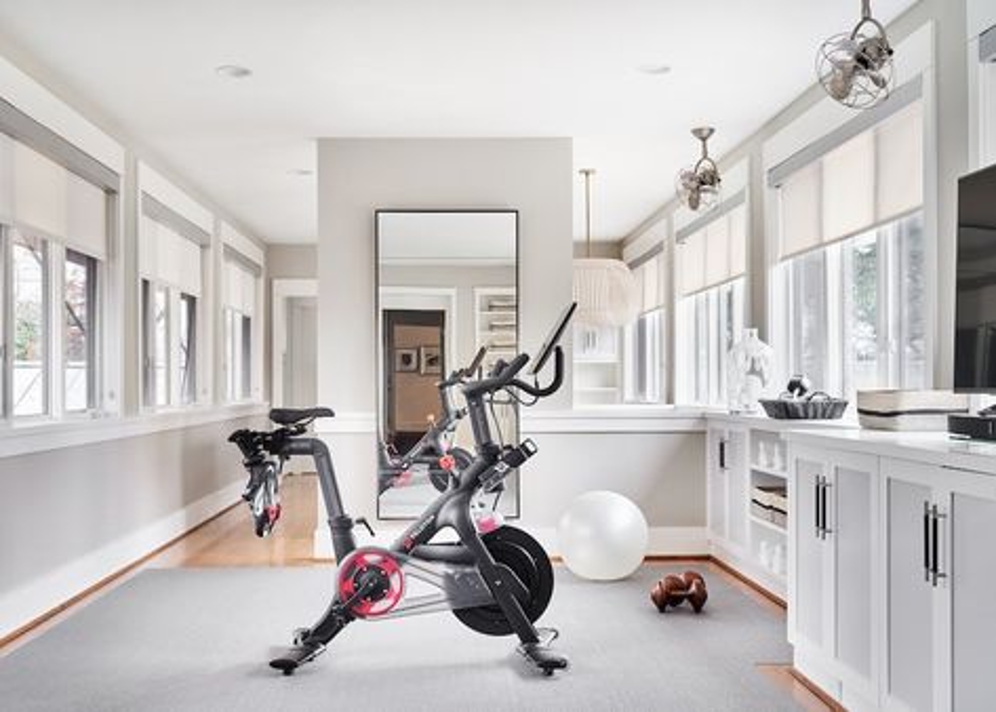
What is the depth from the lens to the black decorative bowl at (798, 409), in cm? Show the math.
Edge pixels: (761, 405), (847, 405)
Real size parallel to the image plane ~ 38.1 cm
Apparent size = 847 - 761 = 86 px
Focal length ~ 990 px
Distance from the camera = focal length * real size / apparent size = 990 * 38.1 / 86 = 438.6 cm
